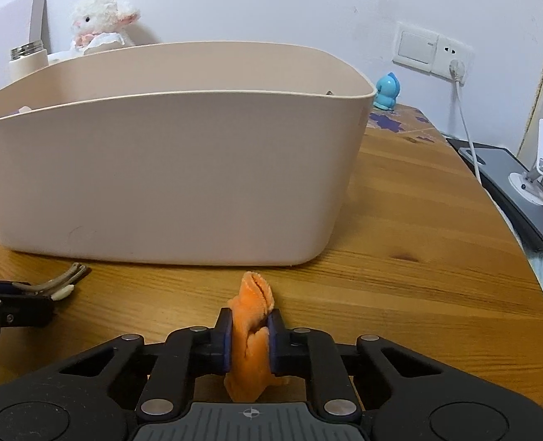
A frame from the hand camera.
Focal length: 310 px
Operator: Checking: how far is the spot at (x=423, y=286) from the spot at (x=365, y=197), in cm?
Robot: Approx. 10.9 cm.
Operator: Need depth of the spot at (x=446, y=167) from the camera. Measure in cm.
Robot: Approx. 36.7 cm.
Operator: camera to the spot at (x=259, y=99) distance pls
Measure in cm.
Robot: Approx. 11.8 cm.
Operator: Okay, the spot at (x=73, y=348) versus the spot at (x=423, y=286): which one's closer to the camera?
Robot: The spot at (x=73, y=348).
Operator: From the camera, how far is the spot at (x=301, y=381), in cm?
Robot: Approx. 13.0 cm.
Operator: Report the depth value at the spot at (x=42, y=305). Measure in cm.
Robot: Approx. 14.0 cm.
